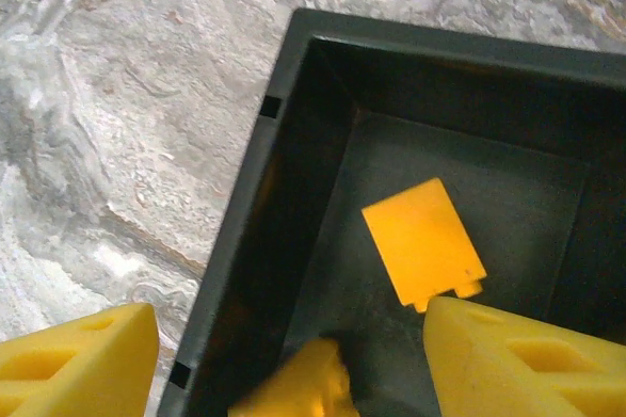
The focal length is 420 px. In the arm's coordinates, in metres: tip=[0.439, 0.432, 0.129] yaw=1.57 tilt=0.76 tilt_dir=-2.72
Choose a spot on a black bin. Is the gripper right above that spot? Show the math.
Black bin: at (378, 108)
Going straight down, the gripper lands at: (373, 290)
Offset right in the image ~ 0.010 m
Offset up in the image ~ 0.080 m
Image right, in the arm's axes = (cos(yaw), sin(yaw)) = (cos(1.57), sin(1.57)) = (0.001, 1.000)
Image up, in the arm's axes = (-sin(yaw), cos(yaw)) = (-1.000, 0.001)
Move = offset right * image right + offset up * image up = 0.010 * (0.001, 1.000) + 0.080 * (-1.000, 0.001) = (-0.080, 0.010) m
New position = tip + move = (0.439, 0.432) + (-0.080, 0.010) = (0.359, 0.442) m
Distance to move = sqrt((-0.080)**2 + 0.010**2) = 0.081 m
Lined up (within 0.02 m)? 0.081 >= 0.02, so no
